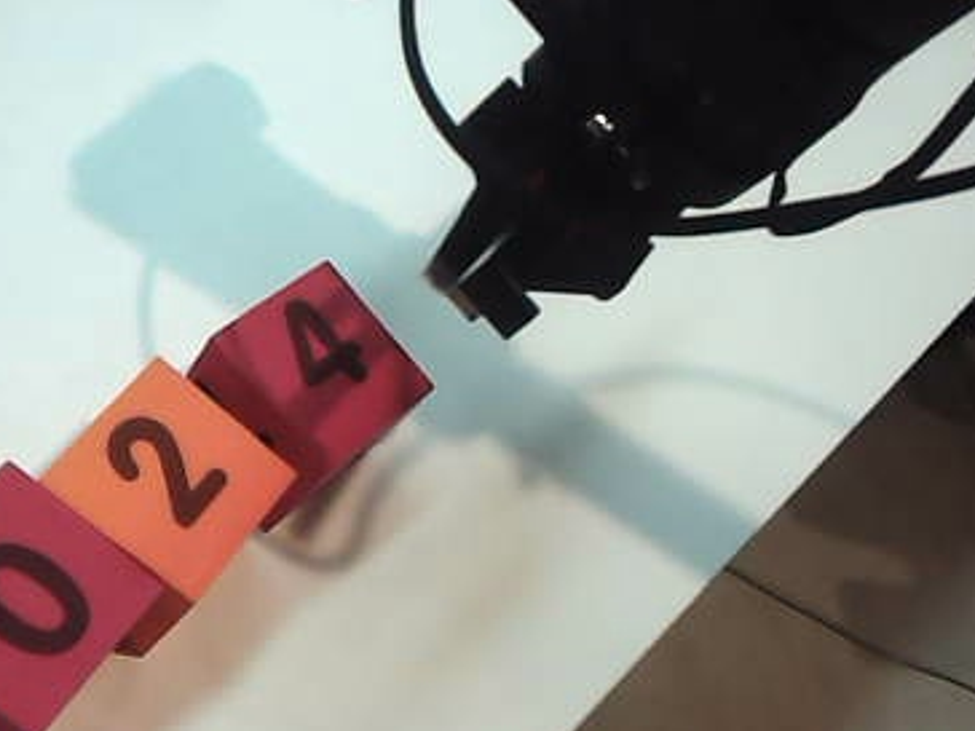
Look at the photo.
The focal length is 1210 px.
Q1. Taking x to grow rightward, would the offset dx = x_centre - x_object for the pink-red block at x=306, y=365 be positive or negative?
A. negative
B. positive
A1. B.

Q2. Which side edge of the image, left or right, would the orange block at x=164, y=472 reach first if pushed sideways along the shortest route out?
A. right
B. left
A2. B.

